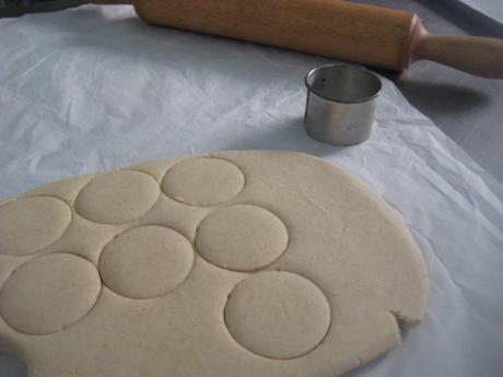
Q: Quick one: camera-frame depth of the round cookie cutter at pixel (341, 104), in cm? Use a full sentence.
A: Relative to the camera, the round cookie cutter at pixel (341, 104) sits at a depth of 67.2 cm.
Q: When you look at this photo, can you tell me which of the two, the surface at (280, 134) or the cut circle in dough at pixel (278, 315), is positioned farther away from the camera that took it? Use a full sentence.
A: Between the cut circle in dough at pixel (278, 315) and the surface at (280, 134), the one that lies farther from the camera is the surface at (280, 134).
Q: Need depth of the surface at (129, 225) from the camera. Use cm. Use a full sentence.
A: The distance between the camera and the surface at (129, 225) comes out to 58.9 cm.
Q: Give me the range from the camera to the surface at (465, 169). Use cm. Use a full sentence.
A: The camera sees the surface at (465, 169) at a depth of 67.2 cm.
